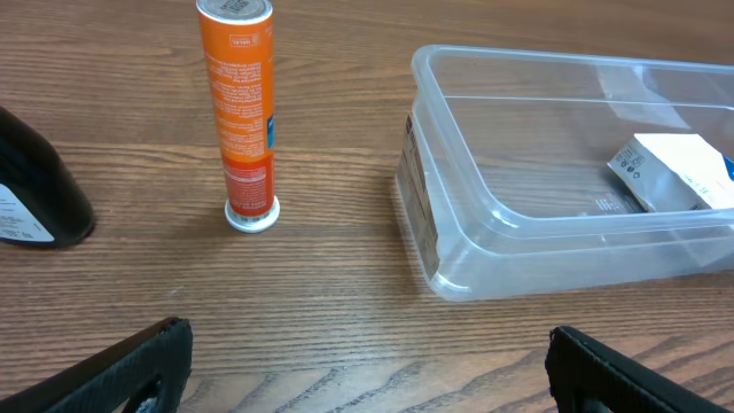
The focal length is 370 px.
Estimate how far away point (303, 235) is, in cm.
24.1
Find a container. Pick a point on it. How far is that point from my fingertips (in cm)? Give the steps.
Where the fingertips would meet: at (364, 339), depth ≈ 9.5 cm
Container: at (525, 116), depth ≈ 27.4 cm
Ahead = object depth - fingertip depth = 27.4 - 9.5 = 17.9 cm
Right of the fingertips ≈ 11.7 cm
Down from the fingertips ≈ -10.1 cm
Distance = √(ahead² + right² + down²) = √(17.9² + 11.7² + (-10.1)²) = 23.6 cm
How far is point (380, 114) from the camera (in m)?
0.329
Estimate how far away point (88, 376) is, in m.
0.063
